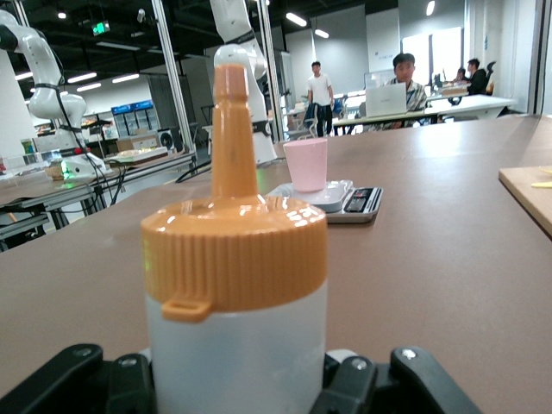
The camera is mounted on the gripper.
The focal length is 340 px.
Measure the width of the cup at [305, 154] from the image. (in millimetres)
64 mm
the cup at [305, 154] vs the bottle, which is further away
The cup
